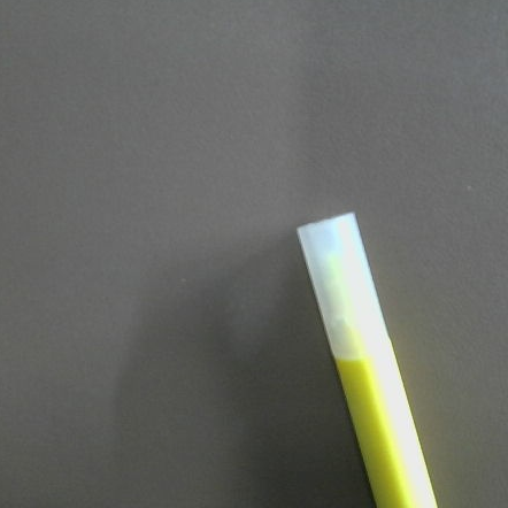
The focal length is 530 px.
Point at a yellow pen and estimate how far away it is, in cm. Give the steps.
Location: (332, 248)
Edge pixels: (339, 374), (394, 358)
Apparent size = sqrt((394 - 339)^2 + (374 - 358)^2) = 57 px
True size ≈ 1.5 cm
Distance from the camera = focal length * true size / apparent size = 530 * 1.5 / 57 = 13.9 cm
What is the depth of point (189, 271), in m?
0.145
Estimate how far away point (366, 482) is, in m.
0.149
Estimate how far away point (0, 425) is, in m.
0.147
